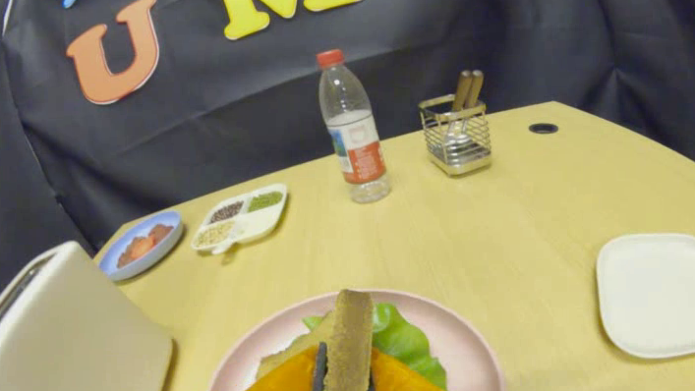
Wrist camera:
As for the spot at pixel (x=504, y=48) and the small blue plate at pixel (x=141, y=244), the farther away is the spot at pixel (x=504, y=48).
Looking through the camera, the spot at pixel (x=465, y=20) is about 64.2 centimetres away.
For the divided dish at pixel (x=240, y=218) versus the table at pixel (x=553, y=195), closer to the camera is the table.
